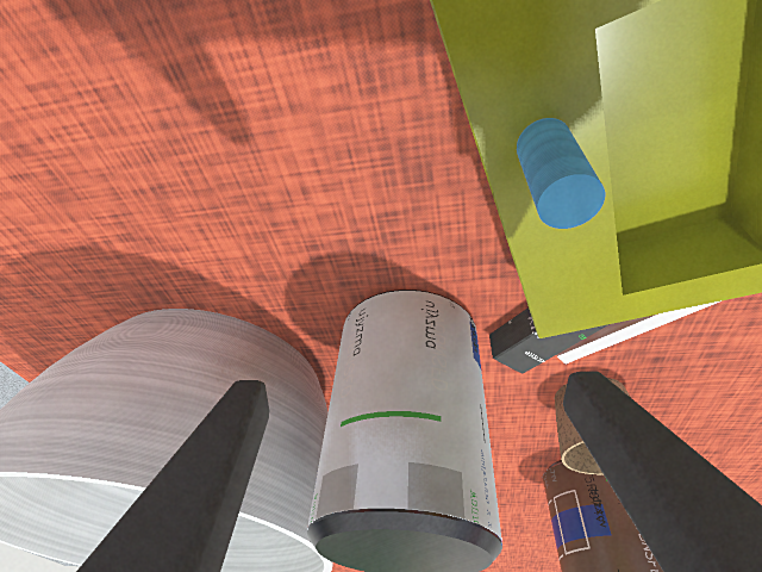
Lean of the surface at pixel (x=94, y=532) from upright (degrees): 4
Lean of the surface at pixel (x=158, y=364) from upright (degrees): 13
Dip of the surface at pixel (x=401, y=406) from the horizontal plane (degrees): 90
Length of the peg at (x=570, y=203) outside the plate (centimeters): 2.9
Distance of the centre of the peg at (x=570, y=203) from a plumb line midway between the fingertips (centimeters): 5.0
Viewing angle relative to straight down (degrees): 44
